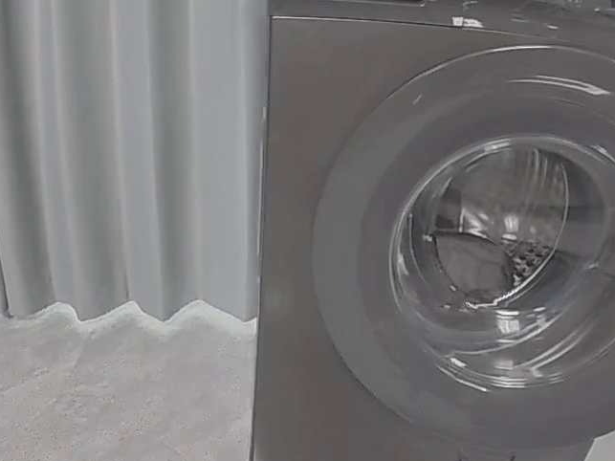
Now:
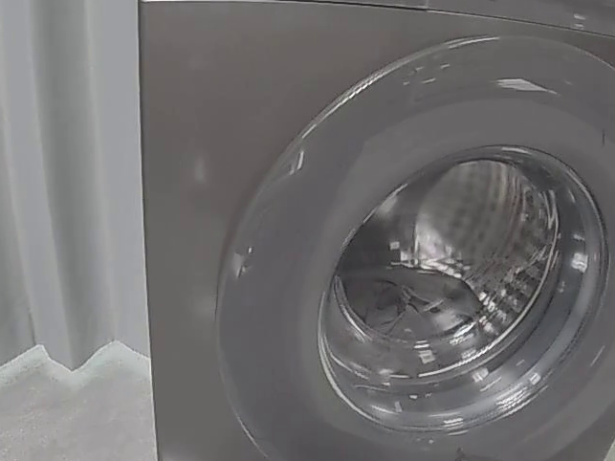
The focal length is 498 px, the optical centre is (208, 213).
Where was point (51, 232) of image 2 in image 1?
[153, 200]
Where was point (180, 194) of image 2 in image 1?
[291, 149]
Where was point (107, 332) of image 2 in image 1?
[193, 290]
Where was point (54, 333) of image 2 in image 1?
[149, 288]
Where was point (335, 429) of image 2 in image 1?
[393, 334]
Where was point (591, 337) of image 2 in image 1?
[594, 279]
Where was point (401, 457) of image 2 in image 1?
[443, 368]
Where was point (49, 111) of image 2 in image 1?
[158, 98]
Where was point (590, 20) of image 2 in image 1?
[582, 33]
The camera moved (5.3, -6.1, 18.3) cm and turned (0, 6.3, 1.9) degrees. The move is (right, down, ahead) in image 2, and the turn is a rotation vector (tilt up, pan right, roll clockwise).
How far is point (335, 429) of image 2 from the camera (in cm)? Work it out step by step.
In image 1: (393, 334)
Lens distortion: too large to triangulate
Estimated depth ≈ 45.8 cm
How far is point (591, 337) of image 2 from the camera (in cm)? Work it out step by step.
In image 1: (594, 279)
Lens distortion: too large to triangulate
Estimated depth ≈ 45.1 cm
